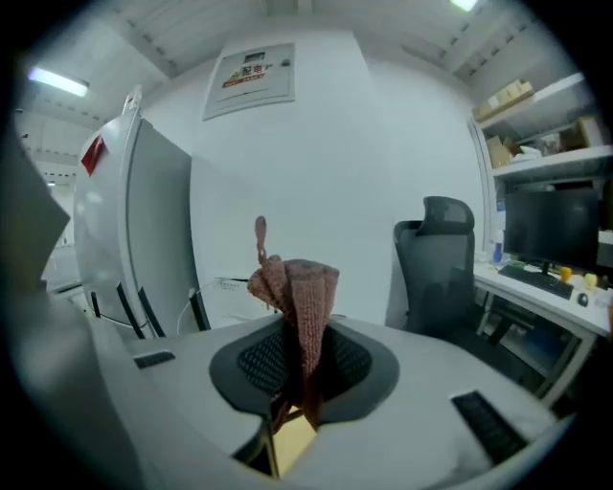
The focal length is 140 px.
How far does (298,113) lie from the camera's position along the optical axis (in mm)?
490

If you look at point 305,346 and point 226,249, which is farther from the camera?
point 226,249

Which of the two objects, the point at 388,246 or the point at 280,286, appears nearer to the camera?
the point at 280,286

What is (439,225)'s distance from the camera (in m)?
0.49

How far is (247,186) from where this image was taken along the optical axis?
1.758ft

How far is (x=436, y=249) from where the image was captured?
0.51m

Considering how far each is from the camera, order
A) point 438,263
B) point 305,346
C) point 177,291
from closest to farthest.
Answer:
point 305,346 → point 438,263 → point 177,291

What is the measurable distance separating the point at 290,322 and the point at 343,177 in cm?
55.1

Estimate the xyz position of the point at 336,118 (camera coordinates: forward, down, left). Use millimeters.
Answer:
(488, -517, -122)

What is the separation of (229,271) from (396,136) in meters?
1.04

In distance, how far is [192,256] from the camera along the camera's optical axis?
75.9cm

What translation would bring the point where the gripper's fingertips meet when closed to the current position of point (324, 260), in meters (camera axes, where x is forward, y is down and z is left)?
(0.454, 0.023, -0.073)

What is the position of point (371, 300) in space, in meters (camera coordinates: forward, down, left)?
(0.575, 0.260, -0.279)

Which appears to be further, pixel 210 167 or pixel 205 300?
pixel 205 300

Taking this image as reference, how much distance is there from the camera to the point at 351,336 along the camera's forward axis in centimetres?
6.2

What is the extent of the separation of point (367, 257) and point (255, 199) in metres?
0.51

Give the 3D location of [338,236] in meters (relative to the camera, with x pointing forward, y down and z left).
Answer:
(0.549, -0.018, -0.120)

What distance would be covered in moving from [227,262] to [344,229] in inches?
20.16

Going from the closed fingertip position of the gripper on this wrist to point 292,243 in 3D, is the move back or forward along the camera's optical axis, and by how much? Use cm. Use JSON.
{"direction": "forward", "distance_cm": 45.2}

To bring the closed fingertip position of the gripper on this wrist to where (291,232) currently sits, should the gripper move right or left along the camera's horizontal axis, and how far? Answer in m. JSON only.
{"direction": "left", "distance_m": 0.054}

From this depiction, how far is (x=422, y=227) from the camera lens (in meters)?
0.50

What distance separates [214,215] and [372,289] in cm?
75.0

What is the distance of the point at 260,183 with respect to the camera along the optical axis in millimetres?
533

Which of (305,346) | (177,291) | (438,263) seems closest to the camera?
(305,346)

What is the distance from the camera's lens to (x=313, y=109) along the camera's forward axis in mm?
485

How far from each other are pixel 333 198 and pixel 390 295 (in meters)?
0.49

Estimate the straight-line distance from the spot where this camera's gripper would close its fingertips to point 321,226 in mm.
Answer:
457
